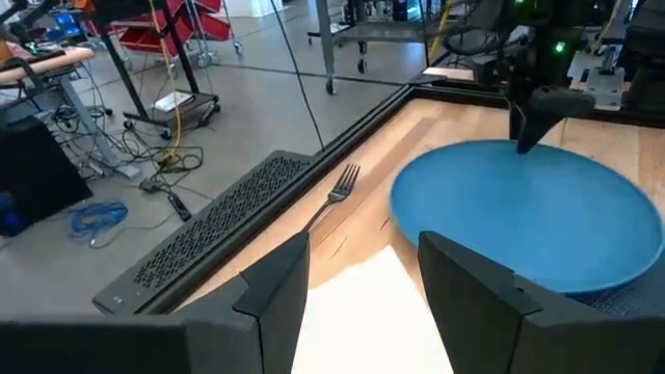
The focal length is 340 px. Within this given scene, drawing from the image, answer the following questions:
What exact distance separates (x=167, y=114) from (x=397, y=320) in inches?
106.73

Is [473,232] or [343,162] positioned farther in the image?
[343,162]

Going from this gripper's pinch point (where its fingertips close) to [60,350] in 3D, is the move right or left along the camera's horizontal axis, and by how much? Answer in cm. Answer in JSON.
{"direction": "left", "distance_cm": 3.8}

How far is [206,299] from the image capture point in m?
0.063

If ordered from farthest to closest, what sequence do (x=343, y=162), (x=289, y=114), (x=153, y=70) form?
1. (x=153, y=70)
2. (x=289, y=114)
3. (x=343, y=162)

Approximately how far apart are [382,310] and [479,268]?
249 mm

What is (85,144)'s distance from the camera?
86.50 inches

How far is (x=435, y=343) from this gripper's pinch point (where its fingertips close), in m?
0.212

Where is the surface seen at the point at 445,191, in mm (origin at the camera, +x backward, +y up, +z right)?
(-405, -2, 133)

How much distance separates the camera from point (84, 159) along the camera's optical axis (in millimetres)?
2146

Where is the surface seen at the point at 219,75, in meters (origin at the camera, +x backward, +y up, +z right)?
(-3.616, 1.238, -1.244)

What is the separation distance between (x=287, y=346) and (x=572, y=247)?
1.122 ft

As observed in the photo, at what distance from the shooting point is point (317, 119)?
248.3cm

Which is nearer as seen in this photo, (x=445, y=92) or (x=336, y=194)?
(x=336, y=194)

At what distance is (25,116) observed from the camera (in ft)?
5.932

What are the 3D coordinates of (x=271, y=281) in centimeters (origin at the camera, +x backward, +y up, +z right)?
(-7.1, -1.9, -1.3)

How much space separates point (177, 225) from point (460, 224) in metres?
1.641

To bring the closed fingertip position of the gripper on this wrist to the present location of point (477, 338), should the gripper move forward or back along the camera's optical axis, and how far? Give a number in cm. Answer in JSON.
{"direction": "back", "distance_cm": 3.8}

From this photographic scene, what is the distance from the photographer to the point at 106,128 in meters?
2.737

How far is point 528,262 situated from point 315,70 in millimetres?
3319

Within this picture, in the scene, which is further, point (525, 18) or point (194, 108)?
point (194, 108)

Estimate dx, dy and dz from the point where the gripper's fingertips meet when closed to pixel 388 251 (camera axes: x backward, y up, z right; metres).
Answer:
(-0.253, -0.047, 0.047)

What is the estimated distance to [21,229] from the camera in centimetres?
183.9

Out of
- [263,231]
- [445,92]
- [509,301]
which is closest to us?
[509,301]

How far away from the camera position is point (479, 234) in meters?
0.356

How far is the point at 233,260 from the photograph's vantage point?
381mm

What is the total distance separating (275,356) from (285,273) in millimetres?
17
